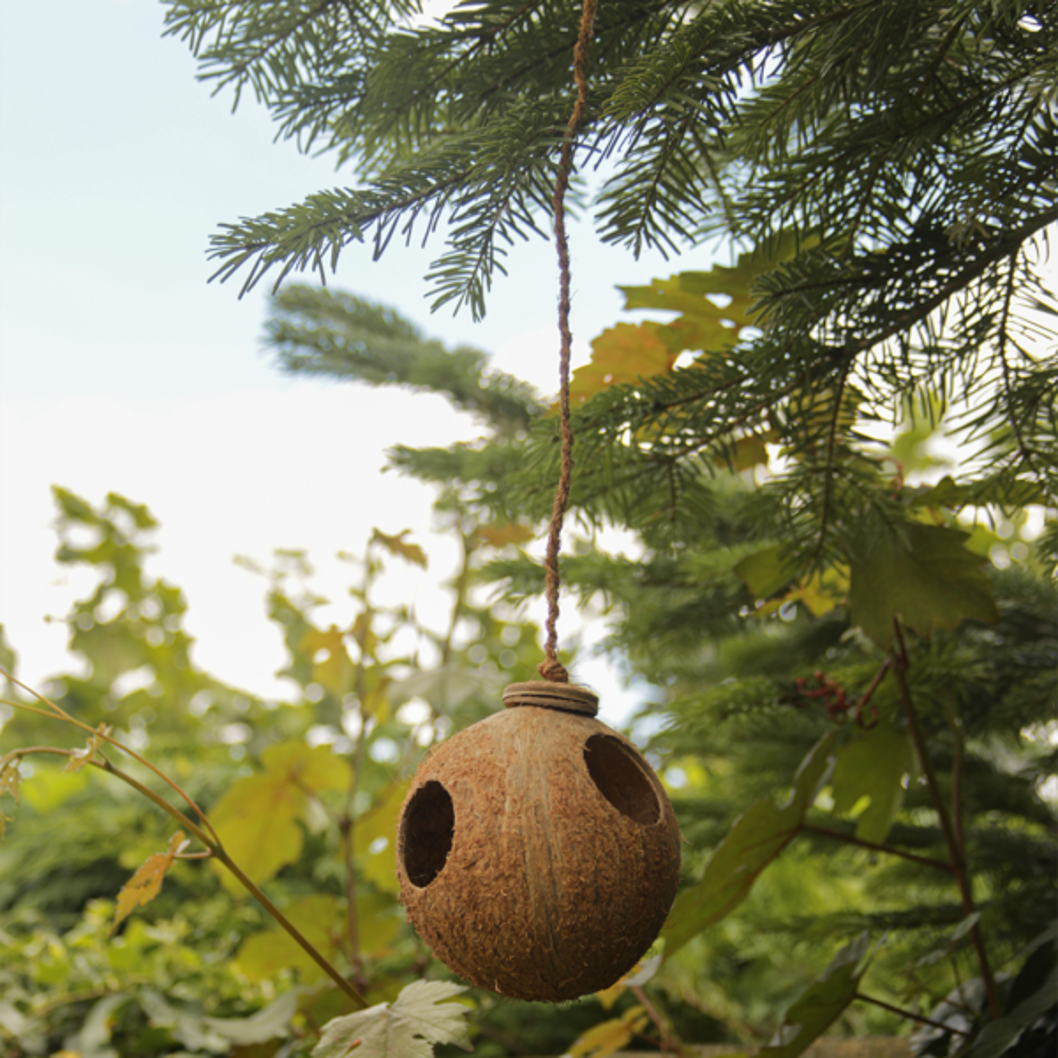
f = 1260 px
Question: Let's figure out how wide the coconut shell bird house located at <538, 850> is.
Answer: approx. 0.127 m

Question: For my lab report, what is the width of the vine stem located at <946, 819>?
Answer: approx. 0.006 m

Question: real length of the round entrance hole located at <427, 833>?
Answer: approx. 0.050 m

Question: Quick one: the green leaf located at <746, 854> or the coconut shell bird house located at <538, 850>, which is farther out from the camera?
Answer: the green leaf

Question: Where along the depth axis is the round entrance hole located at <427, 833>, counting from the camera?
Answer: approx. 0.582 m

